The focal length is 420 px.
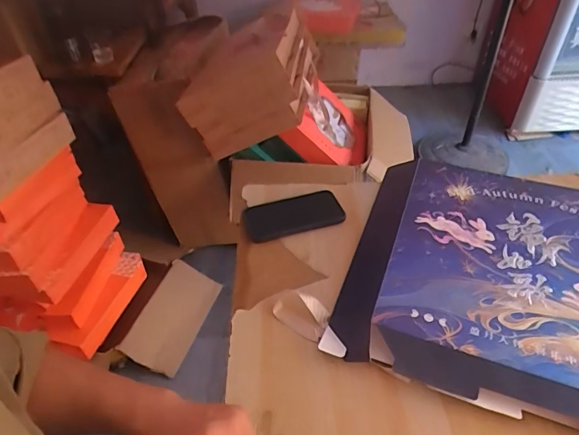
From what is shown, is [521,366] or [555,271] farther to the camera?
[555,271]

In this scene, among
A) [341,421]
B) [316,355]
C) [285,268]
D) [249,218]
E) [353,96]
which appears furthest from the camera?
[353,96]

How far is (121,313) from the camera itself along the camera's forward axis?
125.1 centimetres

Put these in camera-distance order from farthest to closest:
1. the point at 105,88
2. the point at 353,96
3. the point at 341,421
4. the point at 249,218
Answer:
1. the point at 353,96
2. the point at 105,88
3. the point at 249,218
4. the point at 341,421

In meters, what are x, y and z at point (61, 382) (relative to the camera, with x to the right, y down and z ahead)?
(-0.241, 0.174, 0.447)

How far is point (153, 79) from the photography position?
3.675 ft

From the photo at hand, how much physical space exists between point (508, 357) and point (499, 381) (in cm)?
2.8

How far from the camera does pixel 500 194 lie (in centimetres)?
65.0

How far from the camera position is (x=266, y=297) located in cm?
57.4

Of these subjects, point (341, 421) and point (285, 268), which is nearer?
point (341, 421)

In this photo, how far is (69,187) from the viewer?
1170 millimetres

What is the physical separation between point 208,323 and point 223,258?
9.35 inches

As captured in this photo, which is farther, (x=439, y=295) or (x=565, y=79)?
(x=565, y=79)

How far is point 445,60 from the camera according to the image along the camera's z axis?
5.745ft

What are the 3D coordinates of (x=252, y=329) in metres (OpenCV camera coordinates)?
(-0.048, 0.144, 0.546)

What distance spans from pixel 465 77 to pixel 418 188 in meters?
1.457

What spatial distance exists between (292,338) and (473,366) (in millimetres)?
210

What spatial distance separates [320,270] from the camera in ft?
1.997

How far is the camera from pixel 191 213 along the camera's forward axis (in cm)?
147.7

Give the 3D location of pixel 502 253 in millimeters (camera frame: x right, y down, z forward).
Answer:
(286, 48, 568)

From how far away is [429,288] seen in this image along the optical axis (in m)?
0.533

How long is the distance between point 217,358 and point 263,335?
82.6 centimetres

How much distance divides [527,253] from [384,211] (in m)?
0.202
